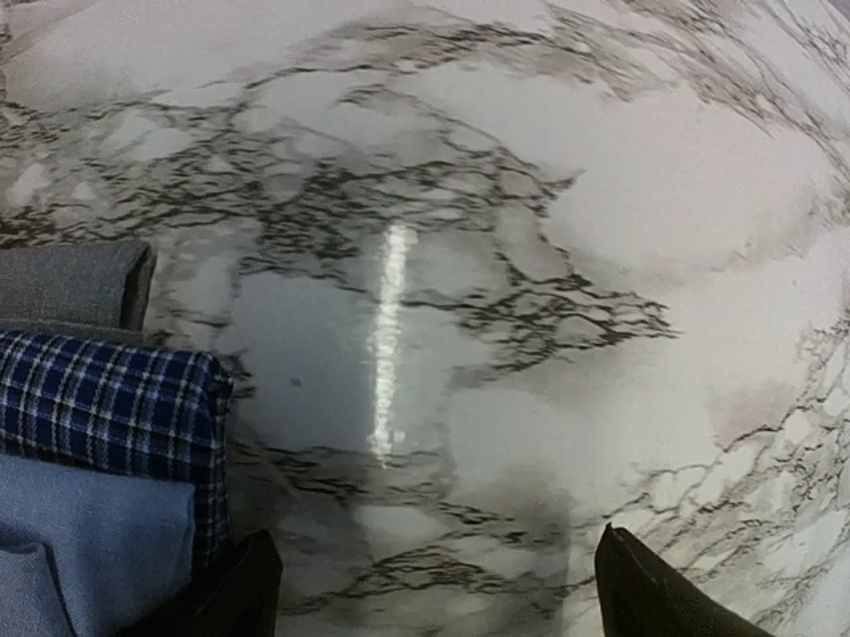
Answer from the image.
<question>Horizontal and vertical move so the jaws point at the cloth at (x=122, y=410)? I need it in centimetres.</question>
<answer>5.2 cm left and 4.9 cm up.</answer>
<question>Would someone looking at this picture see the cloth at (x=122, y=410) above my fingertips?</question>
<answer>Yes.</answer>
